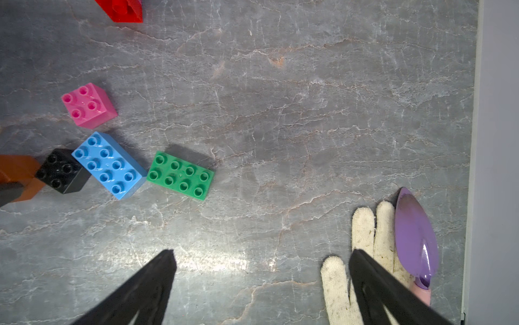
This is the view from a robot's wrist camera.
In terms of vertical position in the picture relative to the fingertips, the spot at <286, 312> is further down.
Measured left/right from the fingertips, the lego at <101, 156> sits 0.163 meters to the left.
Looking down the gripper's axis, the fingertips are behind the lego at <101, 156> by 0.102 meters.
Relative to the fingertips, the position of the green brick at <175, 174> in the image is higher.
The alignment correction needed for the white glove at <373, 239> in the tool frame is 0.148 meters to the right and 0.110 meters down.
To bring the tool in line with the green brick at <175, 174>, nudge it left.
